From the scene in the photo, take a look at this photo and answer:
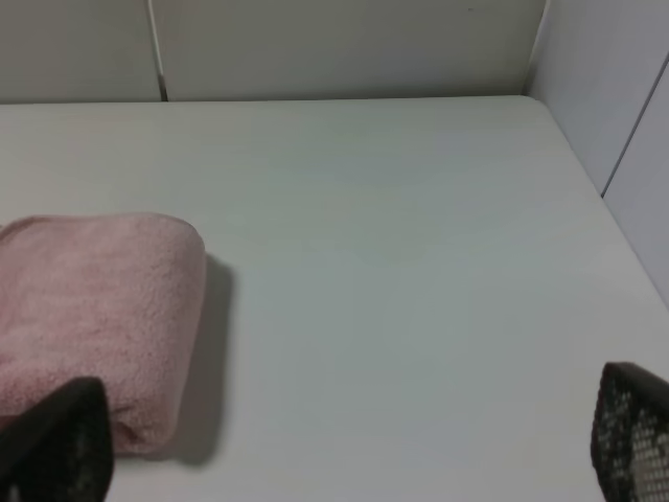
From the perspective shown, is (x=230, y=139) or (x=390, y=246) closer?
(x=390, y=246)

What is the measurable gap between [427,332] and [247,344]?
0.130m

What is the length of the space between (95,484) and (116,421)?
0.873 ft

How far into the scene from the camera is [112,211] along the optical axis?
54.8cm

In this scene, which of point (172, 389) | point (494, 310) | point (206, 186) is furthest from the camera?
point (206, 186)

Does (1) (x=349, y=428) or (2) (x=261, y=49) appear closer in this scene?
(1) (x=349, y=428)

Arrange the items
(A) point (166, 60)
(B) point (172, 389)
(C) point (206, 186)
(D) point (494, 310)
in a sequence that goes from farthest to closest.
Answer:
(A) point (166, 60) → (C) point (206, 186) → (D) point (494, 310) → (B) point (172, 389)

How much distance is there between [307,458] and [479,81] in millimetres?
529

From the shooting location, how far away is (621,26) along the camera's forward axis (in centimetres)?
56.2

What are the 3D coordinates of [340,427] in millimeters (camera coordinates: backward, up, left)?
(-405, -111, -2)

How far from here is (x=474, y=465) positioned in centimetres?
39.0

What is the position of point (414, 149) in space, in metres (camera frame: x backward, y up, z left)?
(-0.636, 0.104, -0.078)

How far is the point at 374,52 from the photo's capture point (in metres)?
0.718

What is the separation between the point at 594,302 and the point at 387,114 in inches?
11.94

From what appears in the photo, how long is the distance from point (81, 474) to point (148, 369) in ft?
0.886

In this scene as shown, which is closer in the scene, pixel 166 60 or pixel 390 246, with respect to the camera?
pixel 390 246

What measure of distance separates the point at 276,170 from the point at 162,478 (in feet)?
1.011

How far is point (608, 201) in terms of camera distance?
585 millimetres

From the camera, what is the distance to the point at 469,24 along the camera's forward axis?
2.326 feet

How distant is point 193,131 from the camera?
0.649 m

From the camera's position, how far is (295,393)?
421mm

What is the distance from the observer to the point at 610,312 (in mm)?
486

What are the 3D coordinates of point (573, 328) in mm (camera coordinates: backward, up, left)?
(-472, -56, -174)
